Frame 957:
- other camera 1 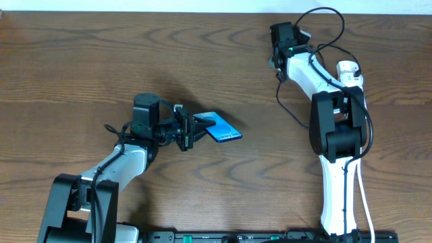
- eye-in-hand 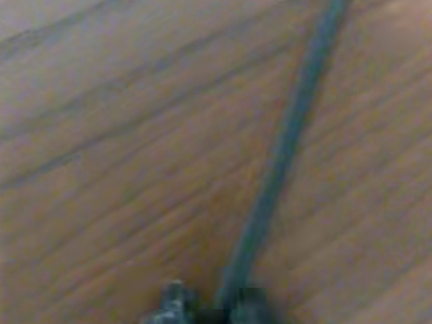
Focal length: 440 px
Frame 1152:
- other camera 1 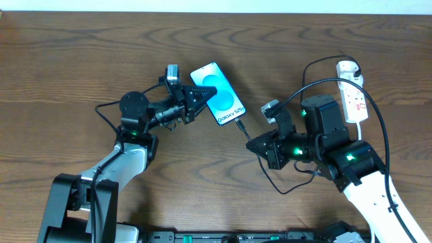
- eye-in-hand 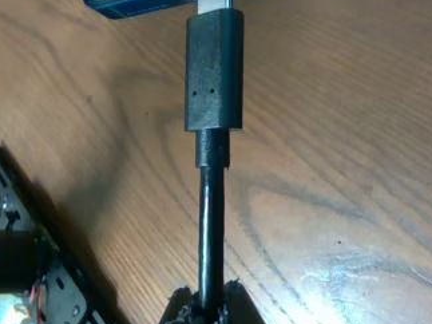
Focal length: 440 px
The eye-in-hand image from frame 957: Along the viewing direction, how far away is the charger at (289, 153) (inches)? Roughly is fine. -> Around 4 inches
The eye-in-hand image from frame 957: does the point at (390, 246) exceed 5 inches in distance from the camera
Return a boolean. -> False
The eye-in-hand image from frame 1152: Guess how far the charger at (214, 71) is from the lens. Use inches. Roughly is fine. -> Around 4 inches
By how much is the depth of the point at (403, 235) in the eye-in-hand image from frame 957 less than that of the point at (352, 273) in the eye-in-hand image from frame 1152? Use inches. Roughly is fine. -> 7 inches
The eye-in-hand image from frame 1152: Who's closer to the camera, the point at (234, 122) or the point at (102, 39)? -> The point at (234, 122)
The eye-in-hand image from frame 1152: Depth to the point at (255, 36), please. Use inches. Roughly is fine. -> Around 14 inches
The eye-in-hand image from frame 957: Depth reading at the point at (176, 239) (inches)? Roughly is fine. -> Around 4 inches
